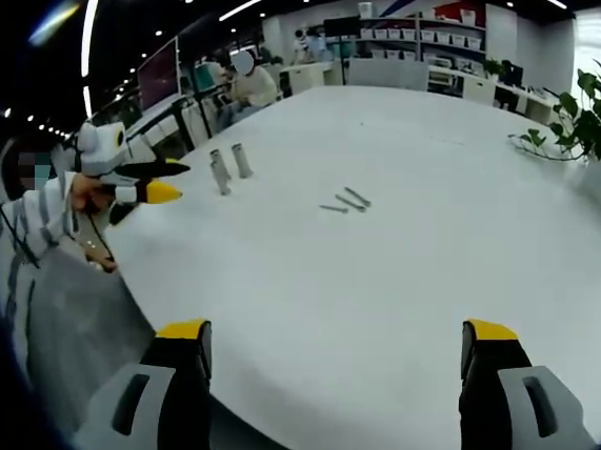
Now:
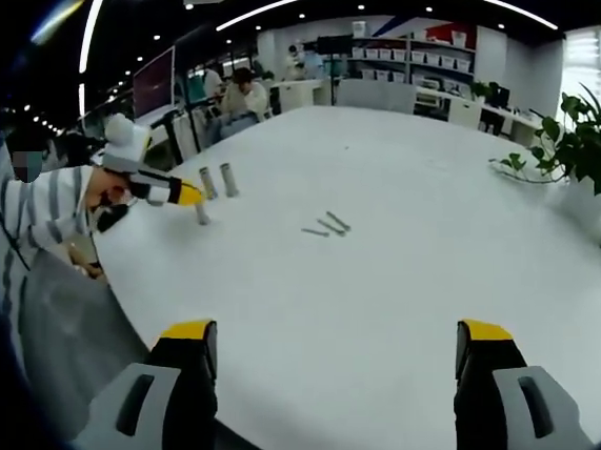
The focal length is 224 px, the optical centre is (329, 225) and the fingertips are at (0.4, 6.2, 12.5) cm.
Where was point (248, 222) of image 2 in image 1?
[263, 202]
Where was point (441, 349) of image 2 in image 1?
[452, 337]
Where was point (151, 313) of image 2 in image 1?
[164, 304]
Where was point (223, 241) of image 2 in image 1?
[238, 223]
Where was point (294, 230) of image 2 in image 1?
[310, 209]
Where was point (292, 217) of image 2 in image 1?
[307, 195]
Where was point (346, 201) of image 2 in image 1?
[363, 176]
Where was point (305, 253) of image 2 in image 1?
[322, 231]
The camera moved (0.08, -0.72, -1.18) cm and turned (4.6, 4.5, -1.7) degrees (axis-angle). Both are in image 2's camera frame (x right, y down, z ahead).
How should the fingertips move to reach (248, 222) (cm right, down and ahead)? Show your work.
In image 1: (263, 202)
Lens distortion: small
Corrected for the turn = (263, 202) rotated by (-4.6, -4.5, 1.7) degrees = (244, 217)
Disparity in y = 217 − 222 = -5 px, too small to triangulate
Depth ≈ 34.0 cm
Right of the camera ≈ -12.9 cm
Down from the camera ≈ -0.5 cm
Offset = (right, down, depth) − fingertips = (-12.9, -0.5, 34.0) − (0.4, 6.2, 12.5) = (-13.3, -6.7, 21.5) cm
Is that point where the fingertips would close? no
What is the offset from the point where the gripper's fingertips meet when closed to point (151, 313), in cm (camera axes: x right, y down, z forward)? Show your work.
In image 1: (164, 304)
Lens distortion: too large to triangulate
Depth ≈ 20.3 cm
Right of the camera ≈ -23.2 cm
Down from the camera ≈ 11.5 cm
Offset = (right, down, depth) − fingertips = (-23.2, 11.5, 20.3) − (0.4, 6.2, 12.5) = (-23.6, 5.3, 7.8) cm
Is that point where the fingertips would close? no
